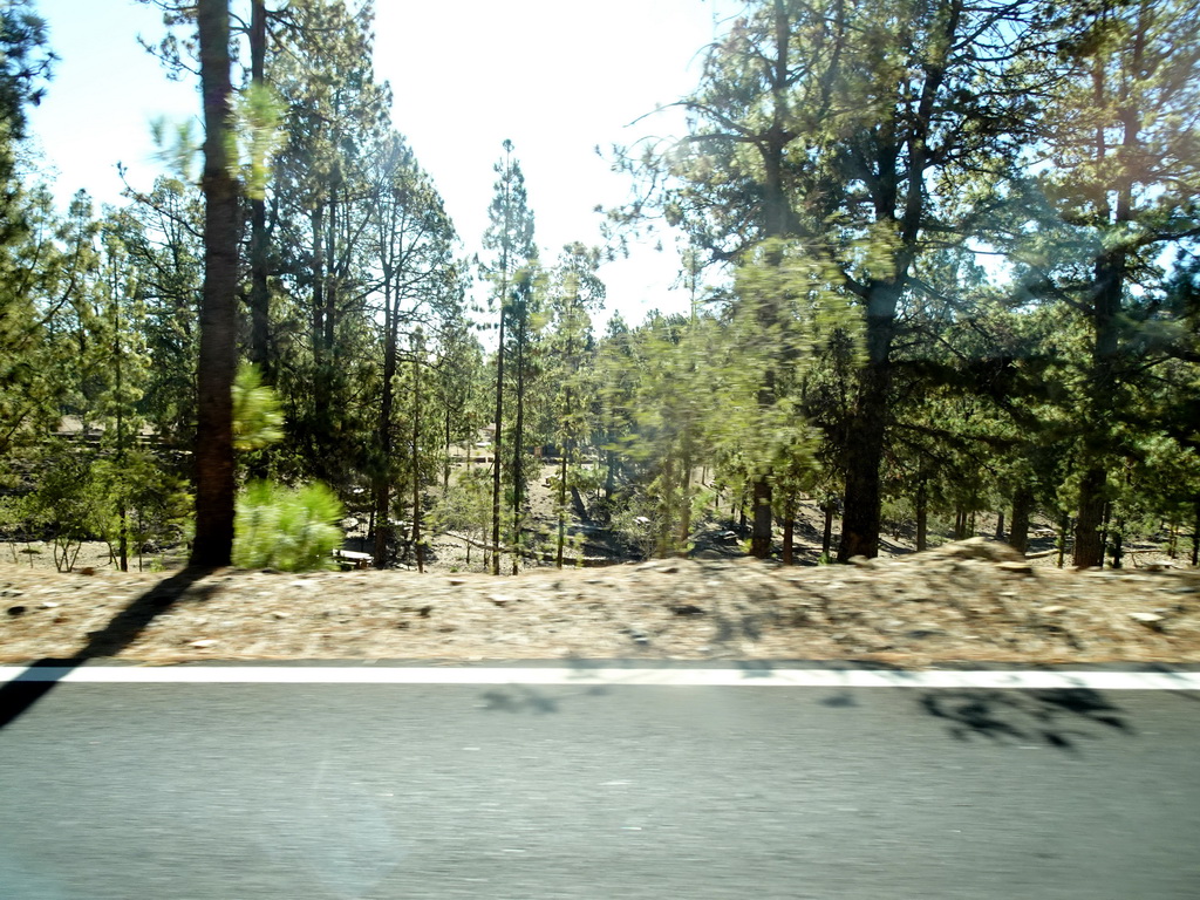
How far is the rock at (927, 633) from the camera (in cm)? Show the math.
Edges: (904, 634), (945, 631)
True size ≈ 22.7 cm
Size in the image = √((945 - 904)² + (634 - 631)²) = 41 px
Focal length ≈ 790 px
Distance from the camera = focal length · true size / size in the image = 790 · 22.7 / 41 = 437.4 cm
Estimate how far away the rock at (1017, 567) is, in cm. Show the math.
Edges: (996, 564), (1033, 569)
True size ≈ 25.1 cm
Size in the image = √((1033 - 996)² + (569 - 564)²) = 37 px
Distance from the camera = focal length · true size / size in the image = 790 · 25.1 / 37 = 535.9 cm
